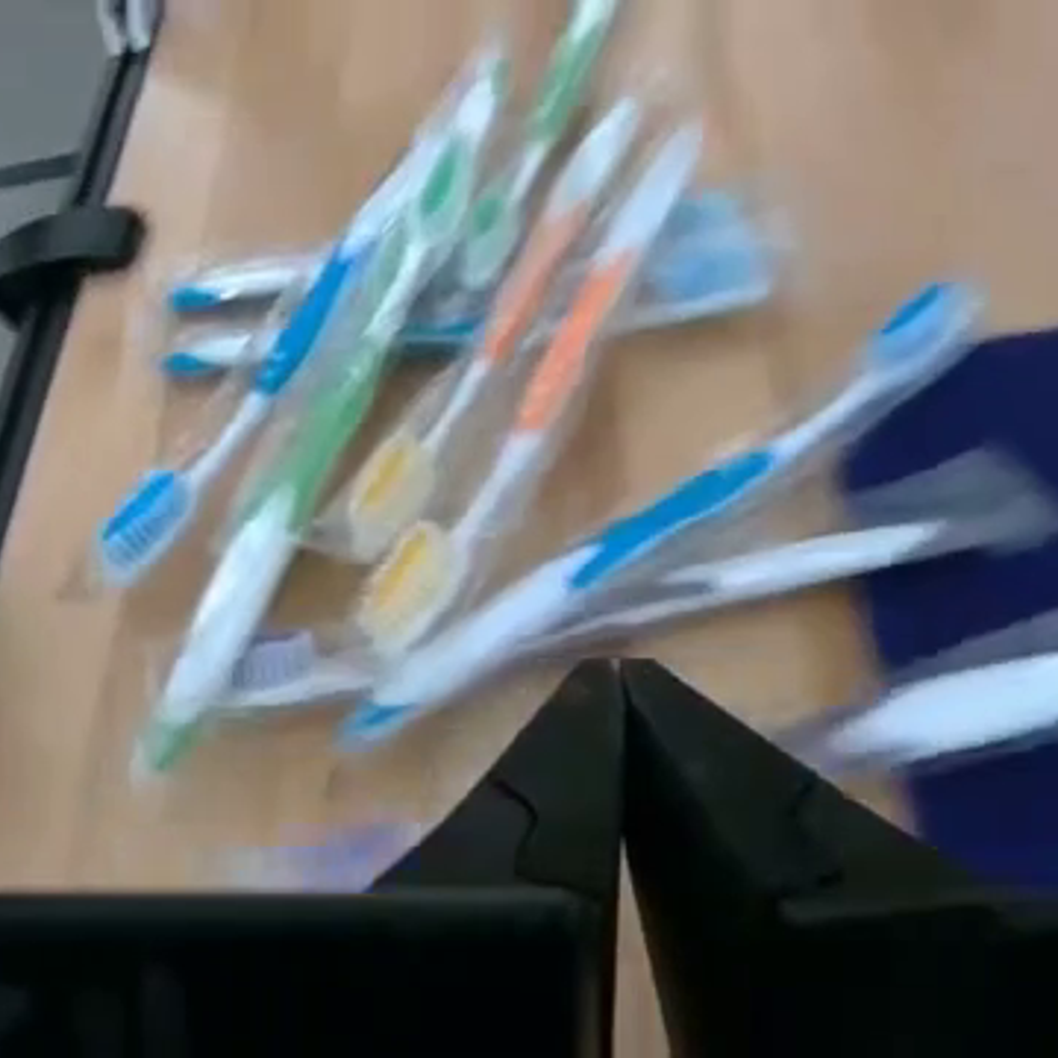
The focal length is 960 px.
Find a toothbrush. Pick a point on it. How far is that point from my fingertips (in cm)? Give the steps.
Where the fingertips would meet: at (610, 696), depth ≈ 10.9 cm
Toothbrush: at (921, 339), depth ≈ 23.2 cm
Ahead = object depth - fingertip depth = 23.2 - 10.9 = 12.3 cm
Right of the fingertips ≈ 8.8 cm
Down from the fingertips ≈ -6.6 cm
Distance = √(ahead² + right² + down²) = √(12.3² + 8.8² + (-6.6)²) = 16.5 cm
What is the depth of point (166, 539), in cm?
23.9
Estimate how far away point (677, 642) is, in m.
0.219
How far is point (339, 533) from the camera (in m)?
0.221
